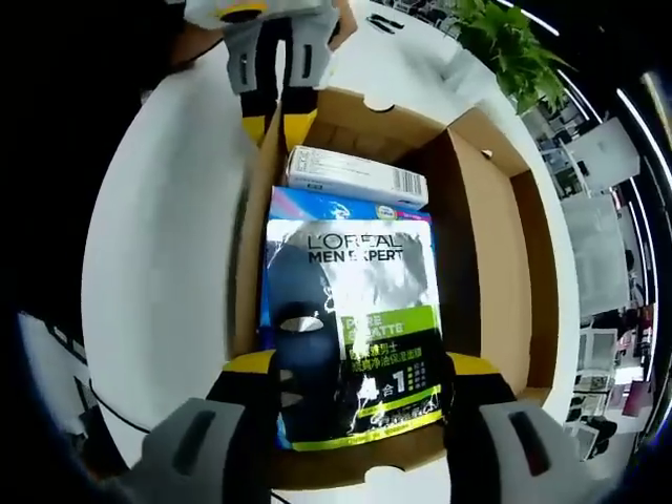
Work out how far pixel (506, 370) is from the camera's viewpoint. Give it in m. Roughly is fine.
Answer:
0.16
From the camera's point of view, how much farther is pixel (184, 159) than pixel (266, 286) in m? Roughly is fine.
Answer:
0.04
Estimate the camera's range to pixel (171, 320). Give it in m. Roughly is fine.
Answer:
0.14
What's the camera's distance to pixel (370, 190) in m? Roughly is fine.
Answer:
0.16
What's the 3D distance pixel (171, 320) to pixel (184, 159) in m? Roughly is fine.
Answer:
0.17
